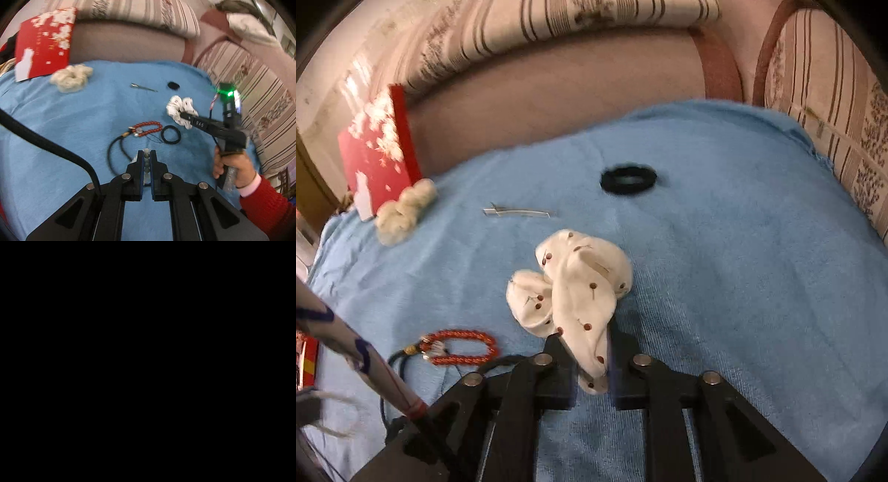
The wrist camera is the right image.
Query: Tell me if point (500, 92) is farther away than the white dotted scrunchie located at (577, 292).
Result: yes
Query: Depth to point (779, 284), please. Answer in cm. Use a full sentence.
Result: The z-distance from the camera to point (779, 284) is 11.7 cm.
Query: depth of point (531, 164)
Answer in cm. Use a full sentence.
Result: Point (531, 164) is at a depth of 27.6 cm.
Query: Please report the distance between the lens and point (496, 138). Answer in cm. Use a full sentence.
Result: Looking through the camera, point (496, 138) is about 34.9 cm away.
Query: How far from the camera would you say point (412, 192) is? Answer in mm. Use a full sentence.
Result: From the lens, point (412, 192) is about 251 mm away.
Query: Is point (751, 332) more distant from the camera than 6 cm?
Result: yes
